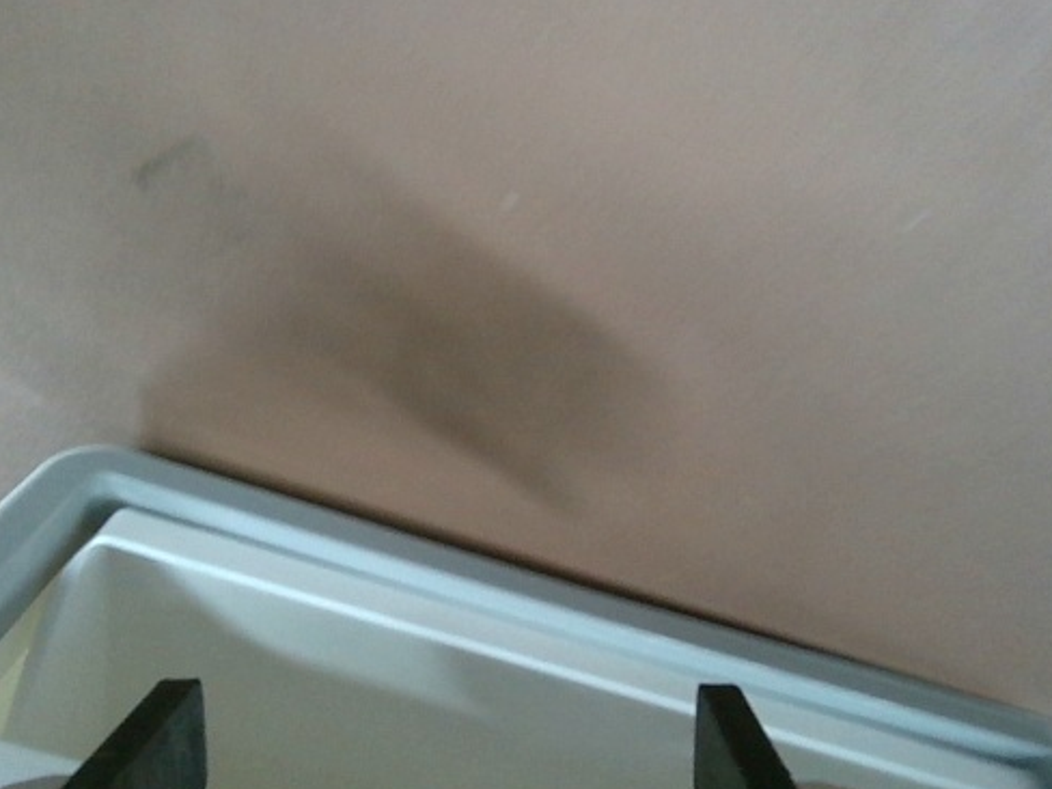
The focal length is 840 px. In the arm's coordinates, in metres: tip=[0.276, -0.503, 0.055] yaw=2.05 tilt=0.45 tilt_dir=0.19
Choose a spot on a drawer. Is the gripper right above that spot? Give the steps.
Drawer: pixel (518, 583)
Going straight down, the gripper lands at: (495, 532)
Error right in the image ≈ 0.007 m
Error up in the image ≈ -0.010 m
Image right, in the arm's axes = (cos(yaw), sin(yaw)) = (cos(2.05), sin(2.05)) = (-0.461, 0.887)
Image up, in the arm's axes = (-sin(yaw), cos(yaw)) = (-0.887, -0.461)
Move = error right · image right + error up · image up = 0.007 · (-0.461, 0.887) + (-0.010) · (-0.887, -0.461) = (0.006, 0.011) m
Target = tip + move = (0.276, -0.503) + (0.006, 0.011) = (0.282, -0.492) m
Length of the move = √(0.006² + 0.011²) = 0.013 m
Lined up (within 0.02 m)? 0.013 < 0.02, so yes
